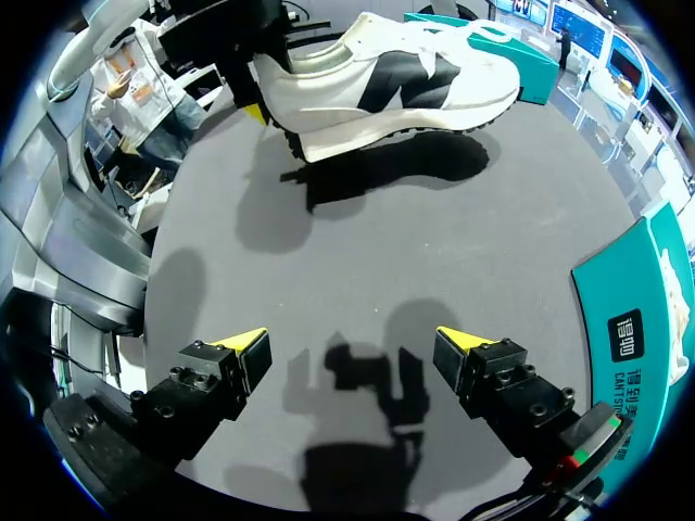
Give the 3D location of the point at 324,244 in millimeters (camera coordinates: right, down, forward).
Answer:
(-28, -7, 254)

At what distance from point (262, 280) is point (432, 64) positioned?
28.7 cm

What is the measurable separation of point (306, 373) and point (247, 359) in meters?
0.14

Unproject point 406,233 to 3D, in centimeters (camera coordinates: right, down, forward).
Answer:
(6.3, -1.9, 24.7)

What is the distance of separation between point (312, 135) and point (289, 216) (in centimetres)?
11.1

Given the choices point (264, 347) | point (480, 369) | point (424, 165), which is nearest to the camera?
point (480, 369)

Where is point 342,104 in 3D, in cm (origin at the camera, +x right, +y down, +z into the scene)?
(-0.6, -12.6, 17.0)

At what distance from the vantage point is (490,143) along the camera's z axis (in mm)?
294

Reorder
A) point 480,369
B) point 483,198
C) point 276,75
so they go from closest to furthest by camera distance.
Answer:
point 480,369, point 276,75, point 483,198

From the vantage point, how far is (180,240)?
289 millimetres

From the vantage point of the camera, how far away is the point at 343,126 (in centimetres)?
19.2

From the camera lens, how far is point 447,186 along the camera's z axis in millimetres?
267

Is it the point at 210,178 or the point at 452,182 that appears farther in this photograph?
the point at 210,178

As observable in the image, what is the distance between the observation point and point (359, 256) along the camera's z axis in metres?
0.24

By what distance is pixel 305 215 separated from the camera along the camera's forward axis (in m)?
0.27

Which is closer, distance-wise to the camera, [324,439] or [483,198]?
[324,439]

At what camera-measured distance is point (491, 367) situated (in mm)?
62

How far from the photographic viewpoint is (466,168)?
0.907 ft

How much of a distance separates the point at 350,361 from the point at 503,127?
1.485 feet

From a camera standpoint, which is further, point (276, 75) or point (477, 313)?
point (477, 313)

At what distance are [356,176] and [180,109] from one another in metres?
1.07

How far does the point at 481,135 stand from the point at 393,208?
0.23 m

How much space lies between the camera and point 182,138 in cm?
84.3
